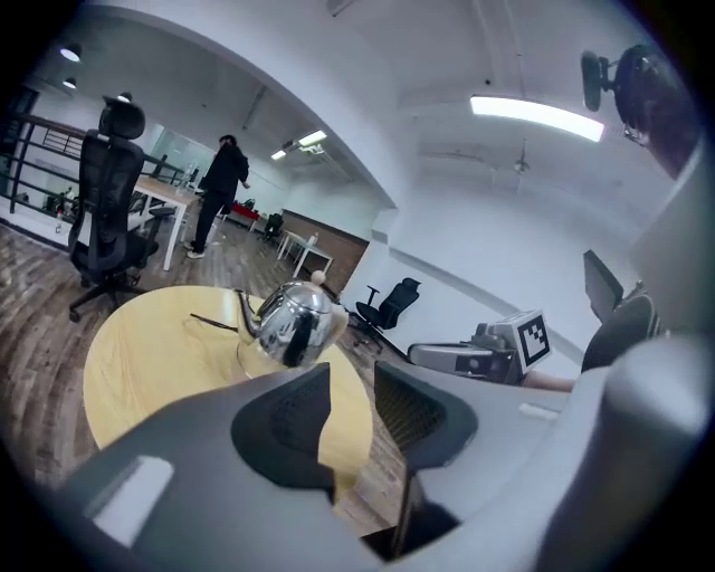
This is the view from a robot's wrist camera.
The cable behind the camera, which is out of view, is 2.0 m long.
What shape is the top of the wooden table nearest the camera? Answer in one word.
Round
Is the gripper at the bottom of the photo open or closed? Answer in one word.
Open
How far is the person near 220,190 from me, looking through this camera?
Roughly 1.56 m
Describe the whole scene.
A gripper is held out over a light wooden table with a shiny metal kettle on it. Around it is an office-like room with a wood-look floor, white walls, black office chairs and more tables. Someone in dark clothes is standing in the background.
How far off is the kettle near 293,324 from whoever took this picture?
Roughly 0.24 m
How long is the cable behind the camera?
2.0 m
